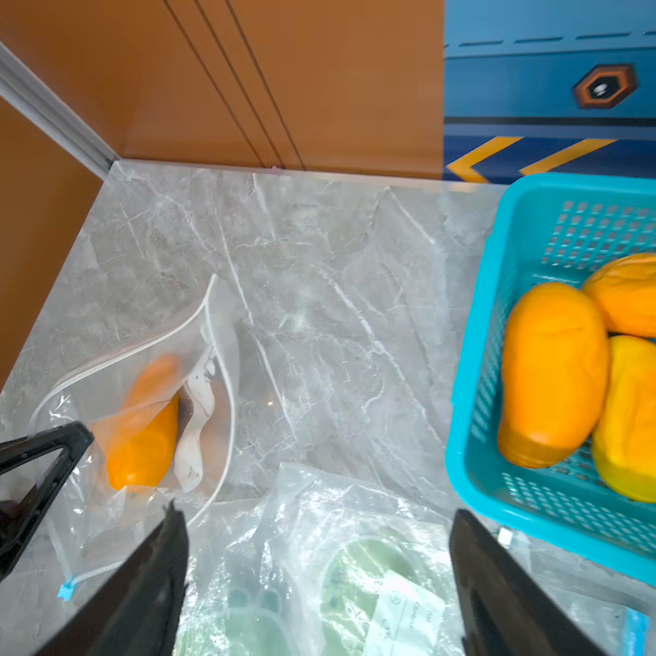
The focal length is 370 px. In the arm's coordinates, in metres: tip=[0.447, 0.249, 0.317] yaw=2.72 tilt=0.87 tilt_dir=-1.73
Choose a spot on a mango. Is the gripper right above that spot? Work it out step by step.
Mango: at (144, 437)
Going straight down, the gripper lands at: (412, 489)
Error right in the image: about -0.264 m
Error up in the image: about 0.045 m
Image right, in the arm's axes = (cos(yaw), sin(yaw)) = (cos(2.72), sin(2.72)) = (-0.912, 0.409)
Image up, in the arm's axes = (-sin(yaw), cos(yaw)) = (-0.409, -0.912)
Move = error right * image right + error up * image up = -0.264 * (-0.912, 0.409) + 0.045 * (-0.409, -0.912) = (0.222, -0.149) m
Target = tip + move = (0.447, 0.249) + (0.222, -0.149) = (0.669, 0.100) m
Length of the move = sqrt(0.222^2 + (-0.149)^2) = 0.267 m
Lined up (within 0.02 m)? 0.267 >= 0.02, so no
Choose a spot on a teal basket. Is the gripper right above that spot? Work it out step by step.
Teal basket: at (477, 410)
Going straight down, the gripper lands at: (412, 489)
Error right in the image: about 0.062 m
Error up in the image: about 0.059 m
Image right, in the arm's axes = (cos(yaw), sin(yaw)) = (cos(2.72), sin(2.72)) = (-0.912, 0.409)
Image up, in the arm's axes = (-sin(yaw), cos(yaw)) = (-0.409, -0.912)
Move = error right * image right + error up * image up = 0.062 * (-0.912, 0.409) + 0.059 * (-0.409, -0.912) = (-0.081, -0.028) m
Target = tip + move = (0.447, 0.249) + (-0.081, -0.028) = (0.366, 0.221) m
Length of the move = sqrt((-0.081)^2 + (-0.028)^2) = 0.086 m
Lined up (within 0.02 m)? 0.086 >= 0.02, so no
